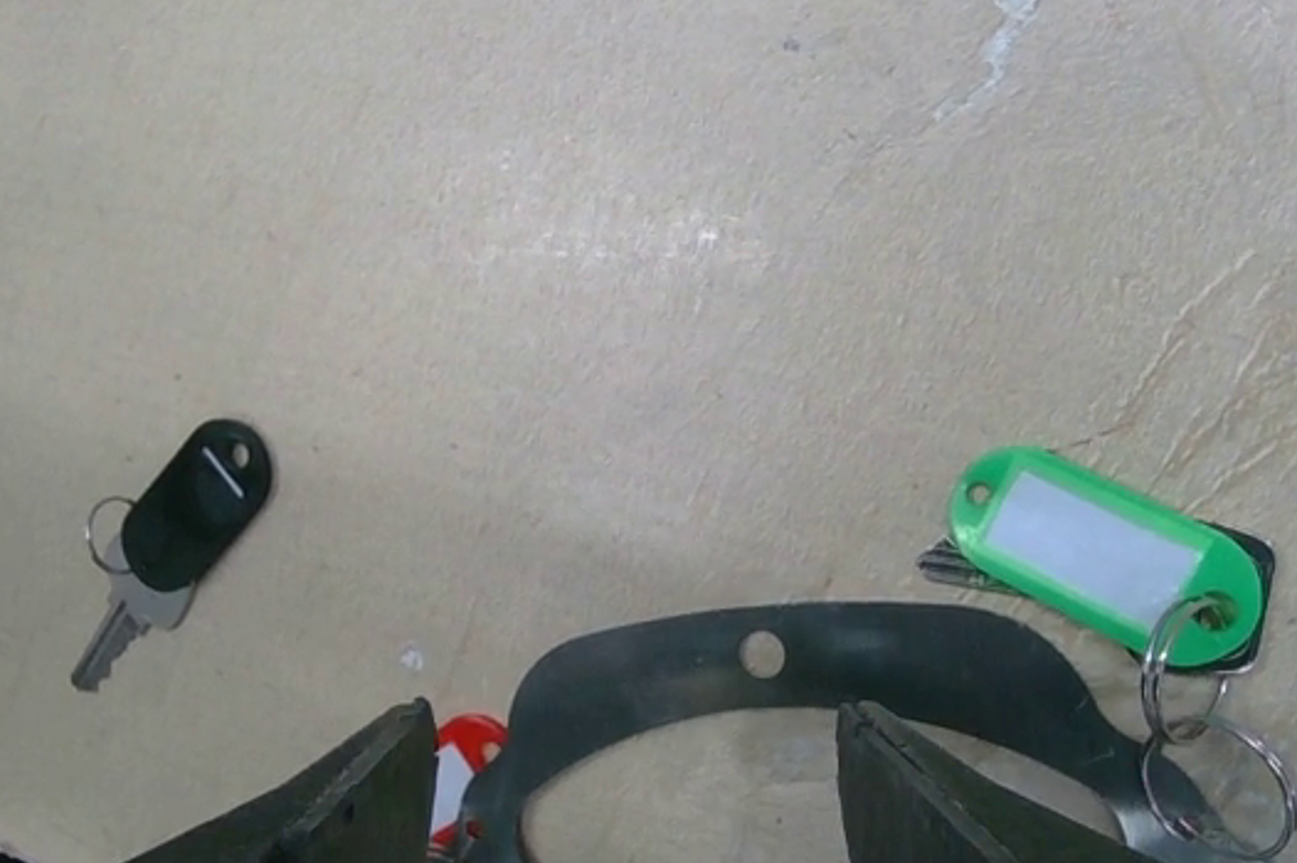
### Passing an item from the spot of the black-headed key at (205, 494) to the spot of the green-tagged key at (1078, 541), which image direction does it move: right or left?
right

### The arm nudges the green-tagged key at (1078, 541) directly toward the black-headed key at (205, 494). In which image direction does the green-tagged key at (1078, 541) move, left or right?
left

